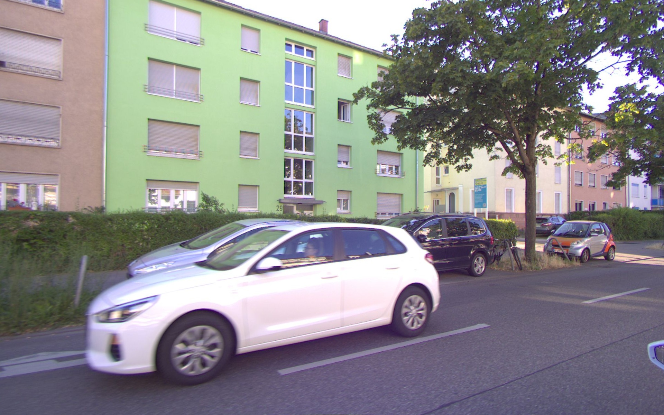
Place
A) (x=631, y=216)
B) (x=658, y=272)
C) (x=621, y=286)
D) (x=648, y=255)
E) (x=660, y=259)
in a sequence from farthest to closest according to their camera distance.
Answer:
(x=631, y=216) → (x=648, y=255) → (x=660, y=259) → (x=658, y=272) → (x=621, y=286)

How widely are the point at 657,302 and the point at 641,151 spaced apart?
1981 cm

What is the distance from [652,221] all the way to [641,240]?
6522 millimetres

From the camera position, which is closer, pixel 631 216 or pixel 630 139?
pixel 630 139

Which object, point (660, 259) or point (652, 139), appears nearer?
point (660, 259)

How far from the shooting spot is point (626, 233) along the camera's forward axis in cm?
2535

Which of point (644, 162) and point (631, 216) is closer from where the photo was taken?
point (644, 162)

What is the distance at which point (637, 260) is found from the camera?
13447mm

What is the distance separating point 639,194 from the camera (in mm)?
45110

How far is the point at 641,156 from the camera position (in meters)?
19.6

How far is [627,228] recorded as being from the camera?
82.3 ft

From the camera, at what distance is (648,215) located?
2714 centimetres

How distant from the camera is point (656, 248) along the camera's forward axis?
17751 millimetres

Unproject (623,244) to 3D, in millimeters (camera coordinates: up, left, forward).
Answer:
(-1939, -16946, 20000)

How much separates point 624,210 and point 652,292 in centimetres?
2309

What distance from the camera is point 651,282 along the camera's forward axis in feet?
27.0

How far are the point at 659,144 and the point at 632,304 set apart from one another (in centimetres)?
2077

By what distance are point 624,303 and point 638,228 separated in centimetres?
2724

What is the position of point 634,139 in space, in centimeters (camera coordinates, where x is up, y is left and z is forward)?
(382, -1692, 1923)

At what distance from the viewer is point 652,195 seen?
4749 cm

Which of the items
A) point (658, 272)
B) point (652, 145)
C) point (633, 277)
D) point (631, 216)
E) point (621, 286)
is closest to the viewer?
point (621, 286)

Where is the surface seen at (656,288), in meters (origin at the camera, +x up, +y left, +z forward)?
(-1.66, -7.11, 7.52)

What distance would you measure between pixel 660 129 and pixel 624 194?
2964cm
